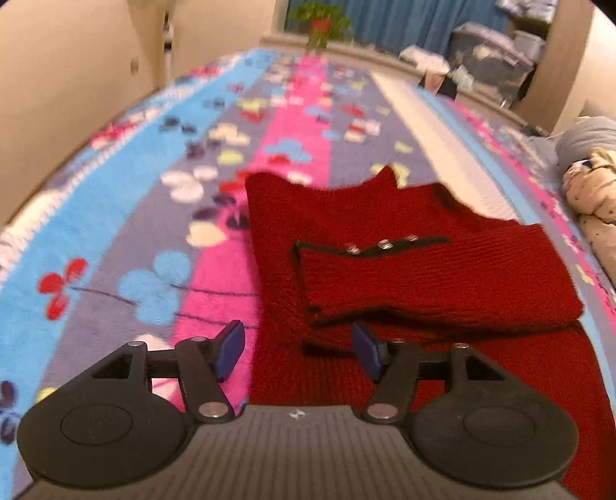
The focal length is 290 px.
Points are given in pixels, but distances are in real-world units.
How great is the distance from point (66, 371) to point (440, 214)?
437 mm

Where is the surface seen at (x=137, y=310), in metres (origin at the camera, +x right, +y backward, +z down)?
(-0.130, -0.202, 0.043)

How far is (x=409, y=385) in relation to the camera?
0.230 ft

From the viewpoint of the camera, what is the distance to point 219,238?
0.272 metres

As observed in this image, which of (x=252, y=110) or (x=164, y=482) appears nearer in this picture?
(x=164, y=482)

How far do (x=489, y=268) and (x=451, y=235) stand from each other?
6.8cm

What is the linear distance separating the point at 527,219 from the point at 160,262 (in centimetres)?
65.2

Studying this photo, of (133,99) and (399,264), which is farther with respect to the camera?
(133,99)

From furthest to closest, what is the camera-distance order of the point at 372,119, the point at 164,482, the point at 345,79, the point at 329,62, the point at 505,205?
the point at 329,62 > the point at 345,79 > the point at 372,119 > the point at 505,205 > the point at 164,482

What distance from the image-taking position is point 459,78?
1.472 meters

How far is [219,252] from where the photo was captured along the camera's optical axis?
0.855 feet

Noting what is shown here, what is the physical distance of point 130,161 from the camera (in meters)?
0.332

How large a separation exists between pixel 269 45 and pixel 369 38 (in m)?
0.943

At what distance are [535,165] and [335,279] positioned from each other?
1.233m

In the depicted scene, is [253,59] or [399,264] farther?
[253,59]

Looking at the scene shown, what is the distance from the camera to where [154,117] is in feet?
1.419

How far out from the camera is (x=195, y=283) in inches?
9.12

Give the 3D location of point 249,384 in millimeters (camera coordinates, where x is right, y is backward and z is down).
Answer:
(-35, -184, 88)

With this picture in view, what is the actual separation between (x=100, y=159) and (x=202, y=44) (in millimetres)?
1623

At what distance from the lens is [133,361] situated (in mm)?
75

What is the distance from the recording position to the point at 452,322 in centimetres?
20.7

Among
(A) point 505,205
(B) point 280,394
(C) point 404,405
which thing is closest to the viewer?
(C) point 404,405

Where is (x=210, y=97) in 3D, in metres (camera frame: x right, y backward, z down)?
(-0.195, -0.535, -0.349)
